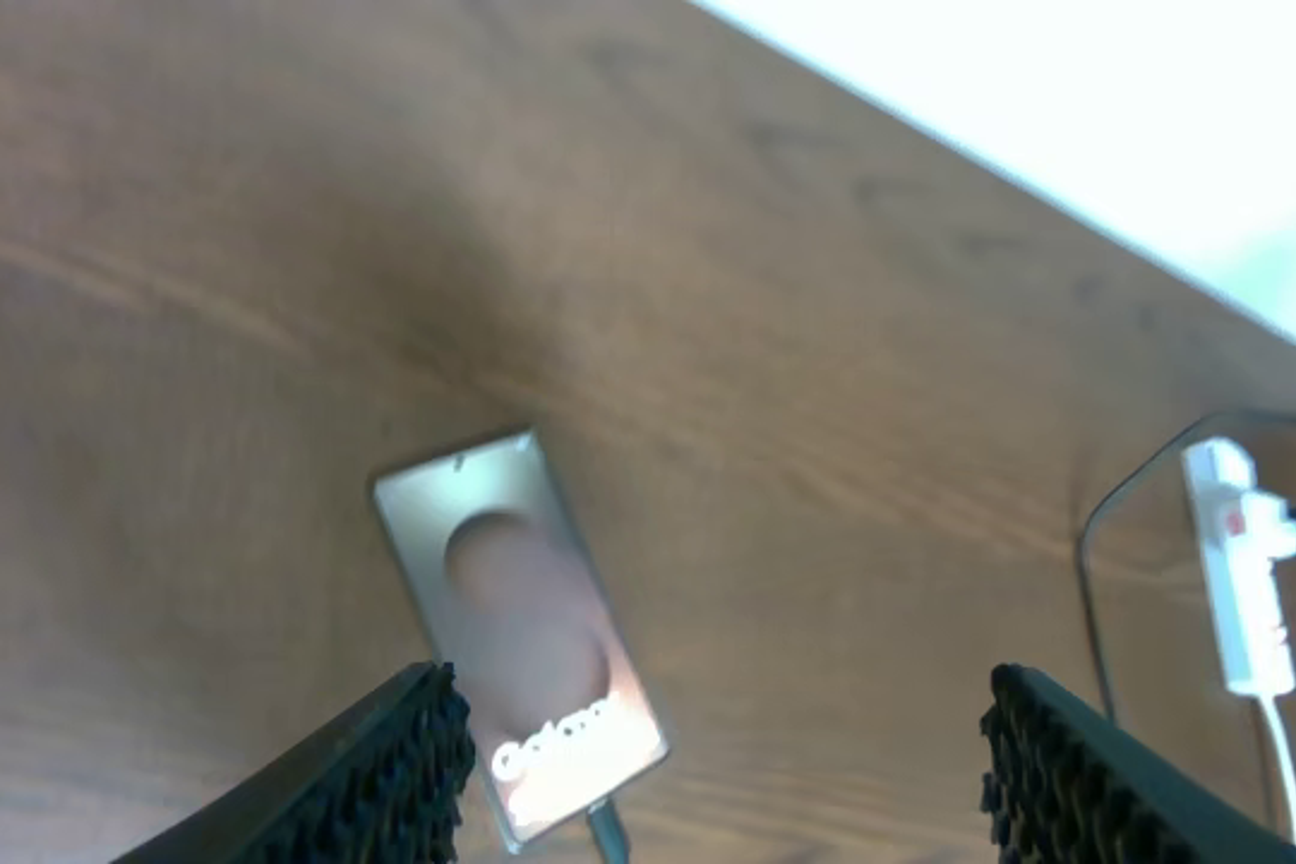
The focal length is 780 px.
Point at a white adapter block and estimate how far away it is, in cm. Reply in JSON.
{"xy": [1249, 531], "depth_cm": 59.0}
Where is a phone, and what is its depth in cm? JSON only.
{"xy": [507, 589], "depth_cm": 33.7}
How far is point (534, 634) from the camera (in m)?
0.336
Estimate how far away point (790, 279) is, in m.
0.501
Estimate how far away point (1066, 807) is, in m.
0.079
